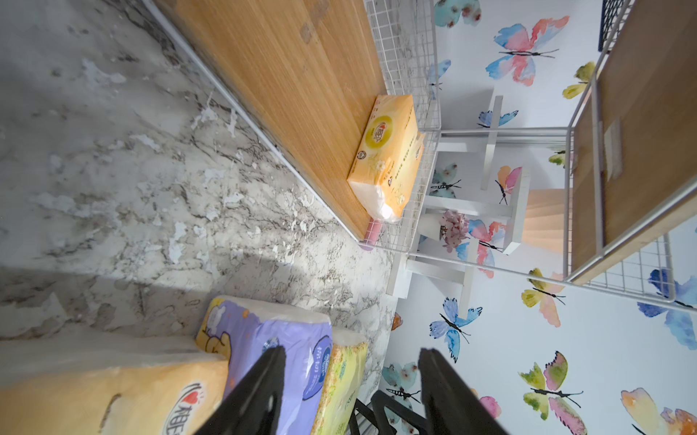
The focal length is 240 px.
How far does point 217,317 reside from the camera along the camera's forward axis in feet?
0.510

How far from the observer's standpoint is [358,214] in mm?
320

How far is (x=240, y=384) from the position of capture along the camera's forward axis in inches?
2.87

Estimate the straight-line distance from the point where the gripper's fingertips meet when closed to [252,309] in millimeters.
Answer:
87

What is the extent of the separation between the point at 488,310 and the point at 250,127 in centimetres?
65.7

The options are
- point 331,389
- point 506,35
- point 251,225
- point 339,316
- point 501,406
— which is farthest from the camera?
point 501,406

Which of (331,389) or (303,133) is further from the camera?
(331,389)

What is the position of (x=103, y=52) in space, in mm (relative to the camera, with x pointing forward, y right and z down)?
(105, -107, -69)

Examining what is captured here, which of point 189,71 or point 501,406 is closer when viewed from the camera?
point 189,71

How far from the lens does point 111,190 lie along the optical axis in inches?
4.51

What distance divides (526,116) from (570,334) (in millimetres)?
496

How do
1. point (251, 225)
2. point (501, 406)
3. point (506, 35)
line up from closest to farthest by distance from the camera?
point (251, 225) < point (506, 35) < point (501, 406)

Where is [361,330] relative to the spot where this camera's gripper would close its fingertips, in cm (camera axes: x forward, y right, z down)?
(34.3, 1.7, 13.1)

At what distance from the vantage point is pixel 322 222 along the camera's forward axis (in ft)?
0.900

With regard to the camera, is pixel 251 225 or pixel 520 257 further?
pixel 520 257

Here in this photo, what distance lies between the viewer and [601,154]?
0.718 feet

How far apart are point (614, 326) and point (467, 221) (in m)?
0.350

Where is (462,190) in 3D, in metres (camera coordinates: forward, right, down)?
(0.721, 0.326, -0.088)

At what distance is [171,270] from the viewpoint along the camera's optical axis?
0.471 feet

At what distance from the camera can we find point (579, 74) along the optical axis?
1.674ft

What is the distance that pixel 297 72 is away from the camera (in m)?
0.187

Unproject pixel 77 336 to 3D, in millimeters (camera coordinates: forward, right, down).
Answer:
(112, -126, 49)

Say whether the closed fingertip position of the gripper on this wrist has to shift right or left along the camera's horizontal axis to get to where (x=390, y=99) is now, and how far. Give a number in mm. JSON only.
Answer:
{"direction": "right", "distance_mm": 48}

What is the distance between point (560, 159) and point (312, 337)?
774 millimetres

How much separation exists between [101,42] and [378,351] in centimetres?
59.7

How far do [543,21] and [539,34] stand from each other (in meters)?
0.025

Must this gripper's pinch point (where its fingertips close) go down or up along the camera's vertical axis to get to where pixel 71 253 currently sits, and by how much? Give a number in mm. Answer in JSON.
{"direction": "up", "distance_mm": 38}
